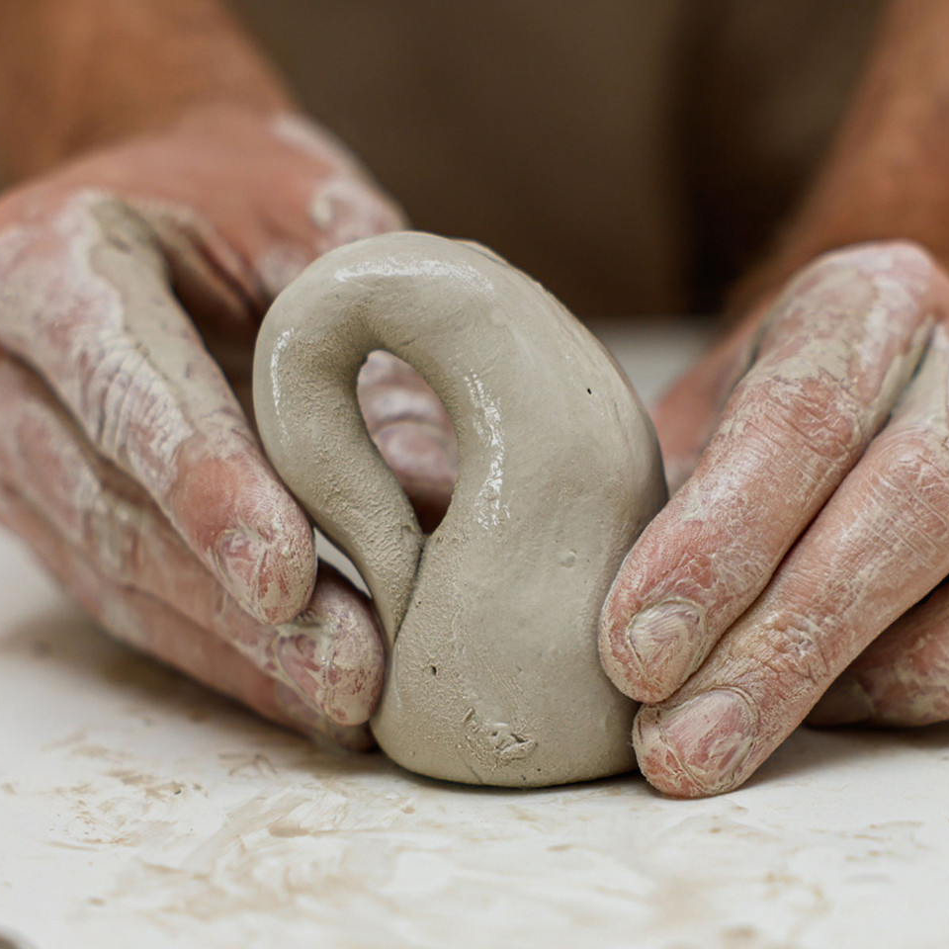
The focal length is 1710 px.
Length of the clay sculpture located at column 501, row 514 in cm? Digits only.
9.0
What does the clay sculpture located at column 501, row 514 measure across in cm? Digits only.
5.3
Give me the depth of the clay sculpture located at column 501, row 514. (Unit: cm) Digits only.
26.8
